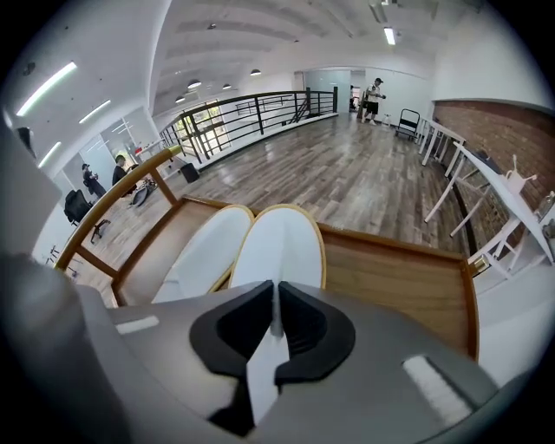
The range from the camera to the point at (313,125) is 3.3 meters.
The point at (336,214) and the point at (188,174) sit about 2.1 meters from each other.
Measured in 3D, the distance from the point at (232,200) to the point at (313,125) is 3.5 meters.
How much farther the point at (232,200) is than the point at (318,205) from the camera: 0.2 meters.
The point at (336,214) lies at roughly 1.1 meters from the camera.
The picture puts the point at (200,109) at a depth of 1.6 meters.
Judging by eye, the point at (310,191) is 1.3 meters from the camera.
